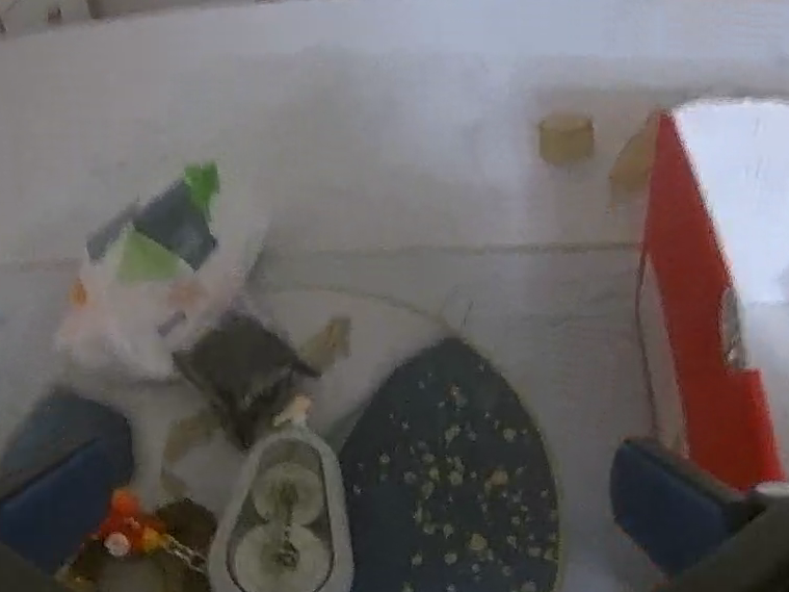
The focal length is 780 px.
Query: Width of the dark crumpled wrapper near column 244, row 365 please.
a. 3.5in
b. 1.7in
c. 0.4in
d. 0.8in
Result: b. 1.7in
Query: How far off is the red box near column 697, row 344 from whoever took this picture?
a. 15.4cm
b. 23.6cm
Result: b. 23.6cm
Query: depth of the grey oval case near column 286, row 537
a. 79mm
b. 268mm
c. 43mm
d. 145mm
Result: b. 268mm
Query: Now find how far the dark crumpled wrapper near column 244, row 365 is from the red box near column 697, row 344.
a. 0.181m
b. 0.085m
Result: a. 0.181m
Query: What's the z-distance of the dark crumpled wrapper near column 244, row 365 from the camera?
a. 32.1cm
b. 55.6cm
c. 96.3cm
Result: a. 32.1cm
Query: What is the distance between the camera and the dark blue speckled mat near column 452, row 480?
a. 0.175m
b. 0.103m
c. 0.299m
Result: c. 0.299m
